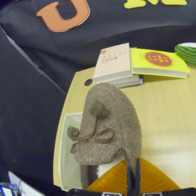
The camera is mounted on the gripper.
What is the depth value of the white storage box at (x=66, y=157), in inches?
Approx. 13.2 in.
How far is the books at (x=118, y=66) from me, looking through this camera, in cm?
Approx. 53.2 cm.
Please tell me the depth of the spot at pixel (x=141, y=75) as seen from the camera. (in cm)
Approx. 55.3 cm.
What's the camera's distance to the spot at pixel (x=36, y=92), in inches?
Approx. 36.4 in.
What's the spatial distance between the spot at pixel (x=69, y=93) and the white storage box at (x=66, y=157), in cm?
Approx. 49.9 cm.
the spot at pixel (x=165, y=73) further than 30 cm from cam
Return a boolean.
True
